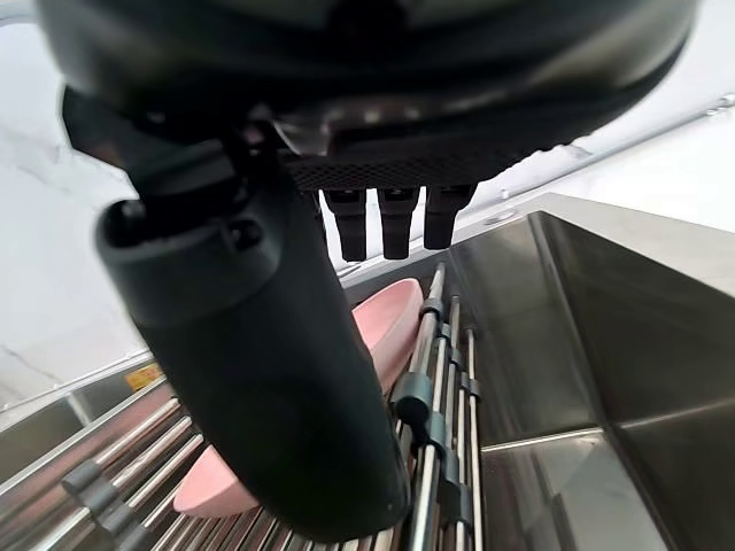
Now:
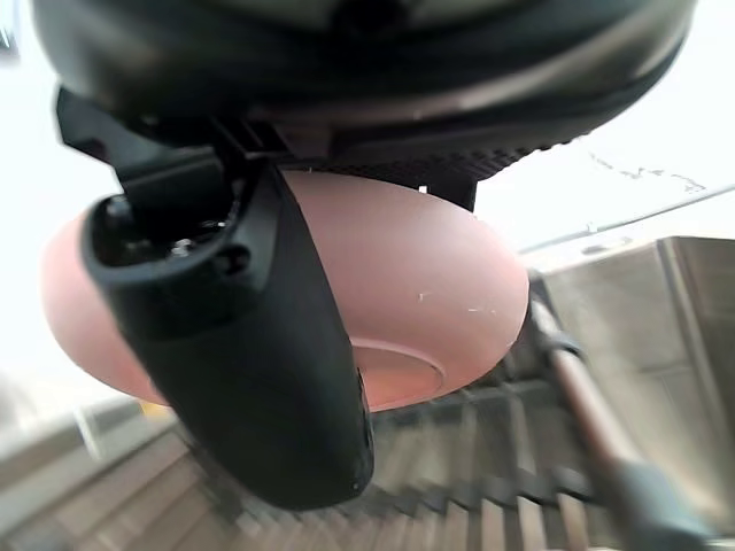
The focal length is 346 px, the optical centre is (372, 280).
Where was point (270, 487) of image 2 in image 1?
on the gripper
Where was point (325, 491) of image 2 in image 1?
on the gripper
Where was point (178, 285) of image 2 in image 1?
on the gripper
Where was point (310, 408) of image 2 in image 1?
on the gripper
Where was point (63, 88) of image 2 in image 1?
on the gripper
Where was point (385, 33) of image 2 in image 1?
on the gripper
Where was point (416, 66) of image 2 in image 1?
on the gripper
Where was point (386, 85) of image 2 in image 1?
on the gripper
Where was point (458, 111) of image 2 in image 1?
on the gripper
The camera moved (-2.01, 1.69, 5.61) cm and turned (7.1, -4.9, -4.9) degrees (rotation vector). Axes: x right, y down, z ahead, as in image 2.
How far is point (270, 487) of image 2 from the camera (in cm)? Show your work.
Same point in image 1: it moves with the camera, so can't triangulate
Depth by eye ~ 7.0 cm
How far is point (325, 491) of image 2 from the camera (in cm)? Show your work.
Same point in image 1: it moves with the camera, so can't triangulate
Depth by eye ~ 7.3 cm
